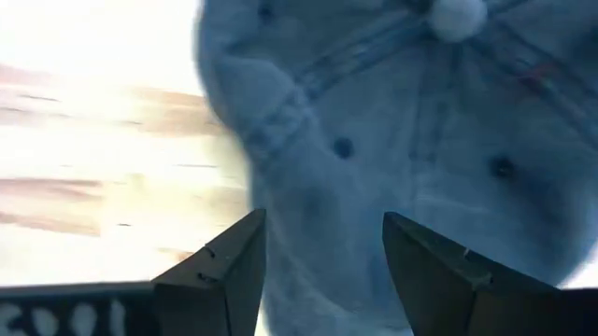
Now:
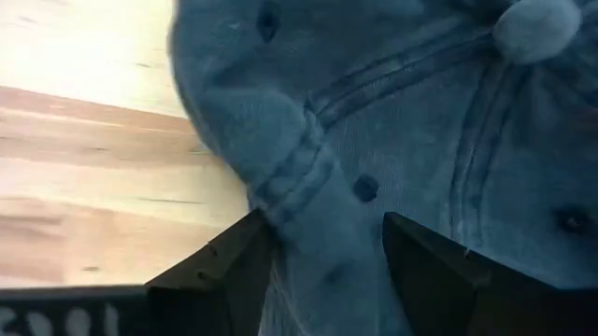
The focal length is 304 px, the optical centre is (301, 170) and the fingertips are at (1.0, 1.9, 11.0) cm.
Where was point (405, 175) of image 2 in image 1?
[375, 138]
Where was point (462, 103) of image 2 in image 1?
[415, 78]
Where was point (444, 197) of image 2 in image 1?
[405, 155]
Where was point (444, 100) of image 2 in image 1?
[401, 76]
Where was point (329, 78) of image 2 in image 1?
[312, 58]
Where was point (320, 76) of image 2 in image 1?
[305, 56]
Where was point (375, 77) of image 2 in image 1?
[347, 58]
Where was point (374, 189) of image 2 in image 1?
[350, 148]
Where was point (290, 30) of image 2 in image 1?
[282, 22]
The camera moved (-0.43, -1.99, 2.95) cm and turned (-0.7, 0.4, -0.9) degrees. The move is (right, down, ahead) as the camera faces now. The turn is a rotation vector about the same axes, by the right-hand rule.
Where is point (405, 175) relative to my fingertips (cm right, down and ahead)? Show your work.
Same point in image 1: (375, 138)
Lens distortion: small
Corrected for the turn = (375, 138) rotated by (0.7, -0.4, 0.9) degrees = (373, 135)
Parallax in y = 135 − 175 = -40 px
Pixels from centre = 135 − 170 = -35 px
Depth = (focal length × move down − pixels from centre × move ahead) ÷ parallax = (304 × (-1.99) − (-35) × 2.95) ÷ (-40) = (-604.96 − (-103.25)) ÷ (-40) = -501.71 ÷ (-40) = 12.5 cm
Right of the camera = (x − centre x) × depth ÷ focal length = (405 − 301) × 12.5 ÷ 304 = 4.3 cm
Down from the camera = (y − centre y) × depth ÷ focal length = (175 − 170) × 12.5 ÷ 304 = 0.2 cm
Offset = (right, down, depth) − fingertips = (4.3, 0.2, 12.5) − (1.0, 1.9, 11.0) = (3.3, -1.7, 1.5) cm
Would closing now pinch that exact spot? no
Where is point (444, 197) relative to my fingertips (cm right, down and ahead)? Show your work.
Same point in image 1: (405, 155)
Lens distortion: small
Corrected for the turn = (405, 155) rotated by (0.7, -0.4, 0.9) degrees = (403, 153)
Parallax in y = 153 − 197 = -44 px
Pixels from centre = 153 − 170 = -17 px
Depth = (focal length × move down − pixels from centre × move ahead) ÷ parallax = (304 × (-1.99) − (-17) × 2.95) ÷ (-44) = (-604.96 − (-50.15)) ÷ (-44) = -554.81 ÷ (-44) = 12.6 cm
Right of the camera = (x − centre x) × depth ÷ focal length = (444 − 301) × 12.6 ÷ 304 = 5.9 cm
Down from the camera = (y − centre y) × depth ÷ focal length = (197 − 170) × 12.6 ÷ 304 = 1.1 cm
Offset = (right, down, depth) − fingertips = (5.9, 1.1, 12.6) − (1.0, 1.9, 11.0) = (4.9, -0.8, 1.6) cm
Would closing now pinch that exact spot? no
